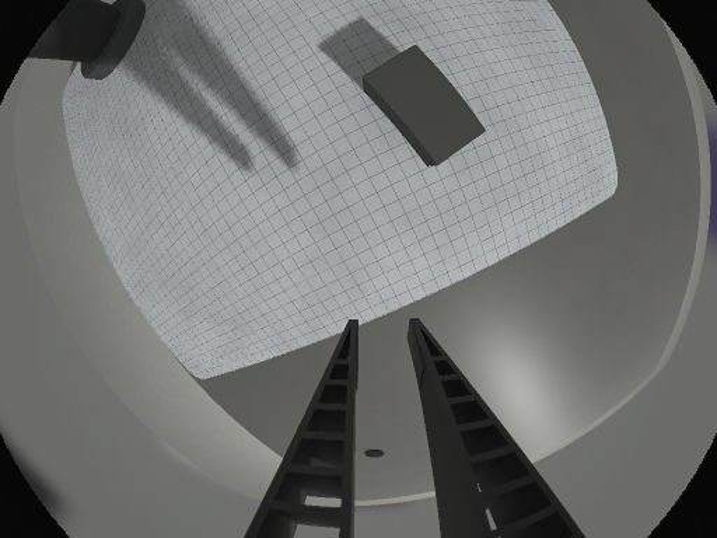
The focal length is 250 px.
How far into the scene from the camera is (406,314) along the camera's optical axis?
16.4cm

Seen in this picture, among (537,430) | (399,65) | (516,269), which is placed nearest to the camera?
(399,65)

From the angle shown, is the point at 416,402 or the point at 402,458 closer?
the point at 416,402

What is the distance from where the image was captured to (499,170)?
12.3cm

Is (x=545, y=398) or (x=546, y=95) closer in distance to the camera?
(x=546, y=95)

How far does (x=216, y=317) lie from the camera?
0.173 m

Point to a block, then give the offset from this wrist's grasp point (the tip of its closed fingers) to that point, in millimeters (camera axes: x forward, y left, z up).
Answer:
(423, 105), offset (-11, -19, 102)

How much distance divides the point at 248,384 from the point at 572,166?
0.329 metres

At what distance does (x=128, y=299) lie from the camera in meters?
1.256

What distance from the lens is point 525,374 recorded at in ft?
0.625

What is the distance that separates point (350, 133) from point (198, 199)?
108 mm

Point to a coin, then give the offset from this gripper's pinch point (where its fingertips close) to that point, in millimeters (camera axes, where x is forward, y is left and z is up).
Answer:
(374,453), offset (143, -9, -205)

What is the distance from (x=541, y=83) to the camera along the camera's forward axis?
3.74 inches

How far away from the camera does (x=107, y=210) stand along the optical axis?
0.452 ft

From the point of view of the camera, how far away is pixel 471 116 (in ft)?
0.306

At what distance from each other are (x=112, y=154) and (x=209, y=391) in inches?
10.29

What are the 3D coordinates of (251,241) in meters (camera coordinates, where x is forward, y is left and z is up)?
(0.147, 0.069, 0.018)

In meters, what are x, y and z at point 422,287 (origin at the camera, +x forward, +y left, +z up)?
(0.155, -0.041, -0.012)

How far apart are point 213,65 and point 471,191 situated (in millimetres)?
184
